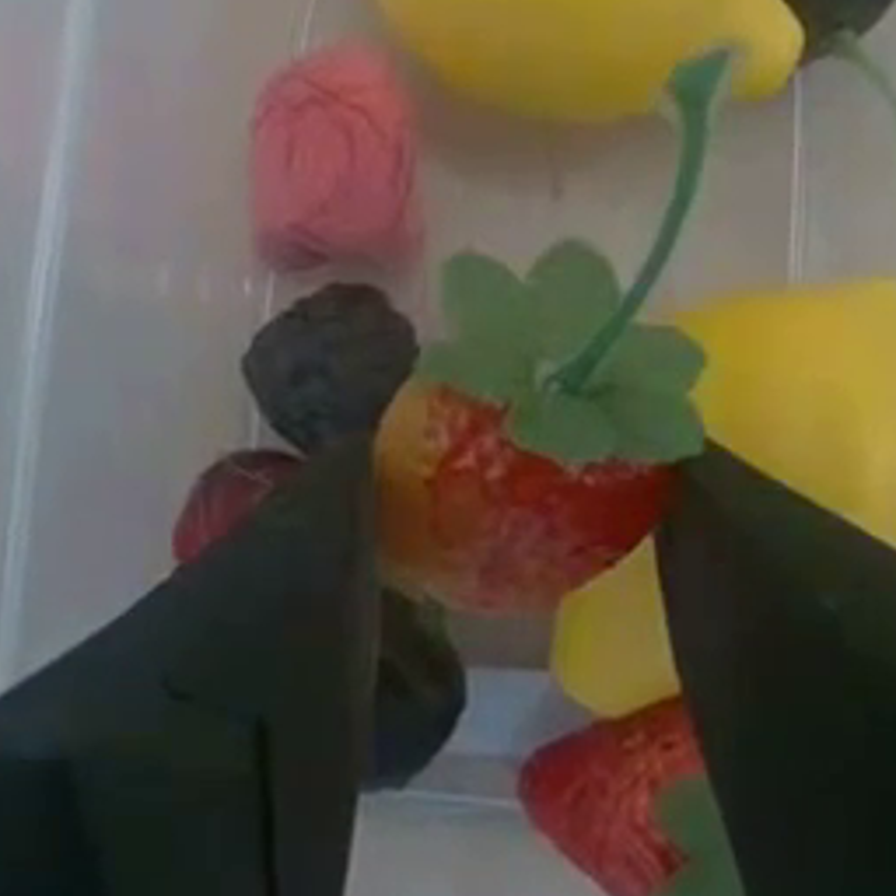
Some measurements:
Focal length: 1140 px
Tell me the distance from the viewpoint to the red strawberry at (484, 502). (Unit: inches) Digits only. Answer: 3.9
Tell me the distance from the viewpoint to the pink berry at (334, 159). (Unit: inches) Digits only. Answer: 5.7
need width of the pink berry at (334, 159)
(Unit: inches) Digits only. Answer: 0.8
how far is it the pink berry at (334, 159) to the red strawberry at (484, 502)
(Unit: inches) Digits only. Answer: 2.4
